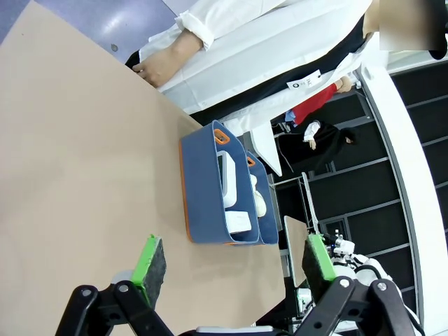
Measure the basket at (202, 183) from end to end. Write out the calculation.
Physical span ≈ 25.4 cm
Opposite edges: (206, 125), (225, 242)
Span in the image = sqrt((225 - 206)^2 + (242 - 125)^2) = 119 px
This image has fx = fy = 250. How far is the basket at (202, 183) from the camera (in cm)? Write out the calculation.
Depth = focal length * physical span / span in the image = 250 * 25.4 / 119 = 53.4 cm
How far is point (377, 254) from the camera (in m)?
4.069
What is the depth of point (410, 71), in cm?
408.0
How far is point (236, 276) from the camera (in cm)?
66.2
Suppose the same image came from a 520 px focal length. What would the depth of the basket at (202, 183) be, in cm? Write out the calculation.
Depth = focal length * physical span / span in the image = 520 * 25.4 / 119 = 111.0 cm
